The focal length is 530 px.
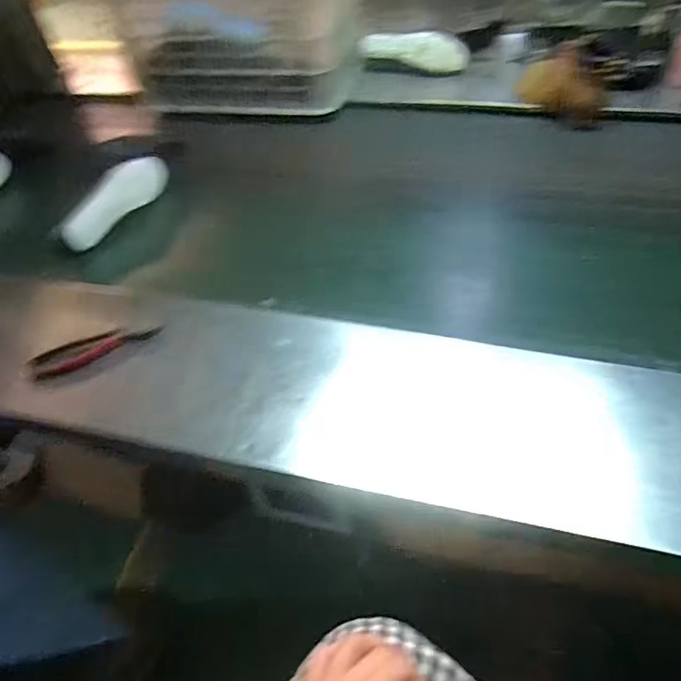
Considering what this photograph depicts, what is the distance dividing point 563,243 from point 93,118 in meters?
1.33

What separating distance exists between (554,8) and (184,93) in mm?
1030

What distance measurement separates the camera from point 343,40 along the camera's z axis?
124.2 cm

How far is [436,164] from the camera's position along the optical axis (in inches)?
55.98

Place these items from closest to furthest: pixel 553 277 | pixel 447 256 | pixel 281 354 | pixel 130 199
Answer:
1. pixel 281 354
2. pixel 130 199
3. pixel 553 277
4. pixel 447 256

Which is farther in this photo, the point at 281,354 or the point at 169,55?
the point at 169,55

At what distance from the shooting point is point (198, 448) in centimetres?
65.6

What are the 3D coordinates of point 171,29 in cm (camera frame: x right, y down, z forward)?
(-39.6, -73.0, 124.5)

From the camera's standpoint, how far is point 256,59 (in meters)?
1.26

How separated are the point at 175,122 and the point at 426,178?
67.3 centimetres

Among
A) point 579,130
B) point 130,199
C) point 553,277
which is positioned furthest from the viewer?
point 553,277

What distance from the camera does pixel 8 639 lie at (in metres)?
1.28

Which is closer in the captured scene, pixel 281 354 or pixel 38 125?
pixel 281 354

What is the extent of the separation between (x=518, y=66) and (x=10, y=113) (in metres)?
1.30

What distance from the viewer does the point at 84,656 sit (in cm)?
115.1

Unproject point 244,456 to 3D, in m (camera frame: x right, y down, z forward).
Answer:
(-0.116, 0.141, 0.640)

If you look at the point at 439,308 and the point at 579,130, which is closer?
the point at 579,130

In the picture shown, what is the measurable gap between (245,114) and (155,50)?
0.808ft

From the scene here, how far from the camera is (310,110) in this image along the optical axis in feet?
4.25

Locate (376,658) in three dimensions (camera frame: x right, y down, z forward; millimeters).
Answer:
(26, 237, 393)

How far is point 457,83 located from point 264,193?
58.2 cm

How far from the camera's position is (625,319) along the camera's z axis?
47.48 inches

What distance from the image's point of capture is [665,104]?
1.25 metres
